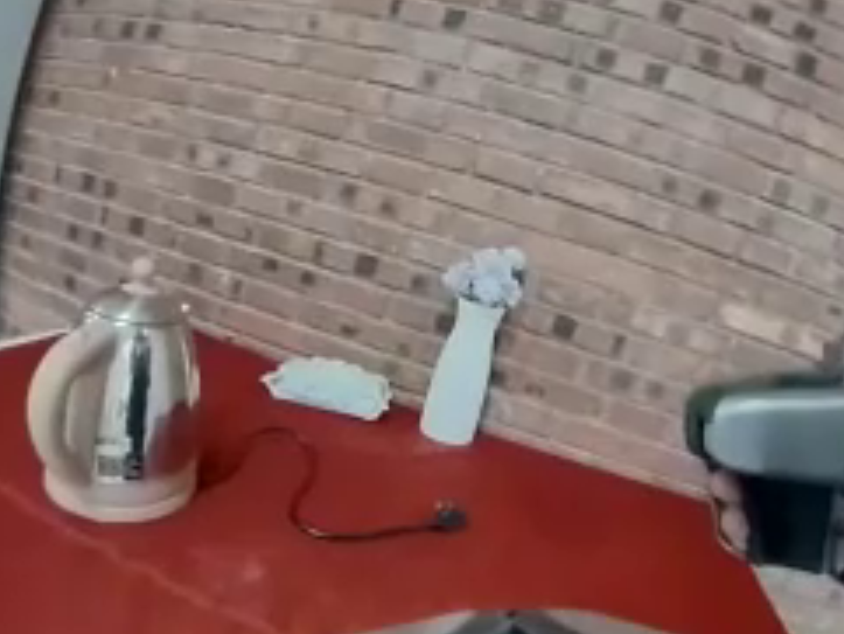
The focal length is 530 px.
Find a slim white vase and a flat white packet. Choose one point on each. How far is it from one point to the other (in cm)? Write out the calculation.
Slim white vase: pixel (464, 362), depth ≈ 86.2 cm
Flat white packet: pixel (327, 383), depth ≈ 85.2 cm
Difference in the image plane ≈ 23.0 cm
Depth difference = 86.2 − 85.2 = 1.0 cm
Straight-line distance = √(difference in the image plane² + depth difference²) = √(23.0² + 1.0²) = 23.0 cm
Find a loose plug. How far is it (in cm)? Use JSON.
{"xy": [443, 523], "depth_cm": 61.3}
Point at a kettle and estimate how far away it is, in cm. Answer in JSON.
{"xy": [117, 404], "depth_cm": 41.8}
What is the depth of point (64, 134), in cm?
98.5
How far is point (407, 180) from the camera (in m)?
0.922
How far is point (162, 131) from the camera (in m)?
0.958
